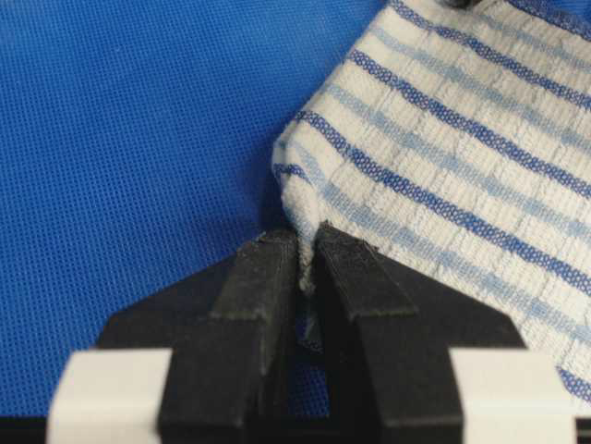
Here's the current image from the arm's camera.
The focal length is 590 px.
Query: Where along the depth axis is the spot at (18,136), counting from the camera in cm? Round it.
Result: 17 cm
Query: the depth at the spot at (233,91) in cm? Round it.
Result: 17 cm
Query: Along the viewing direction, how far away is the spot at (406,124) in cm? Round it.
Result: 18 cm
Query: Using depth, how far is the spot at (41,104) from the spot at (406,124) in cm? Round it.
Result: 11 cm
